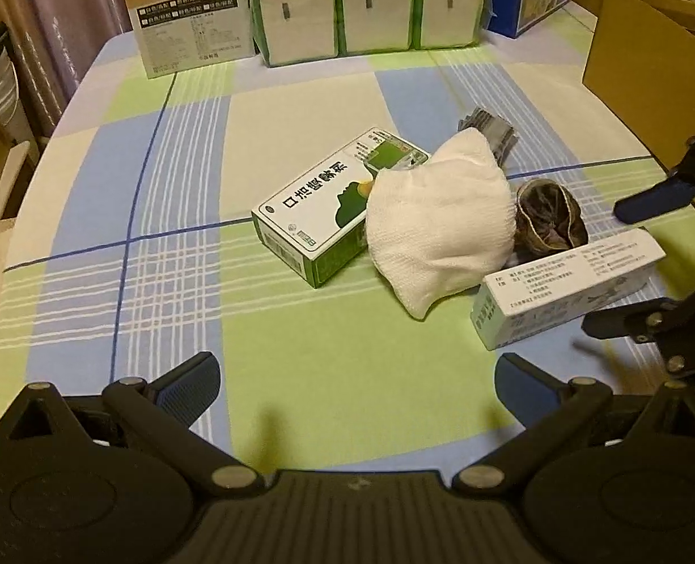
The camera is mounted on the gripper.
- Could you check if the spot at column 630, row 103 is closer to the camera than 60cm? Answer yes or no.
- Yes
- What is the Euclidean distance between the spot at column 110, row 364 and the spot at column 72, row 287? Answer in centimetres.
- 7.6cm
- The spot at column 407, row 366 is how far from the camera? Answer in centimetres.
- 22.1cm
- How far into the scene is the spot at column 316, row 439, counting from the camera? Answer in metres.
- 0.201m
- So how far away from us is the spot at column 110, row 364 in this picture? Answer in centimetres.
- 22.6cm
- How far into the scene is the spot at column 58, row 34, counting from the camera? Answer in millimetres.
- 999mm
